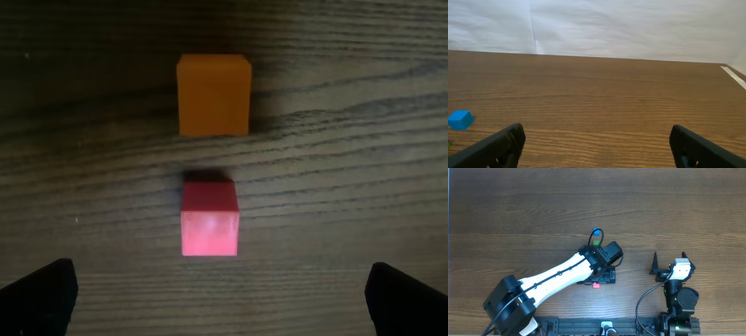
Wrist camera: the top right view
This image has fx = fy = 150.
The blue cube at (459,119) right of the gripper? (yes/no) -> No
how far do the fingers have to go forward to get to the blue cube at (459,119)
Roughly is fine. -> 6 inches
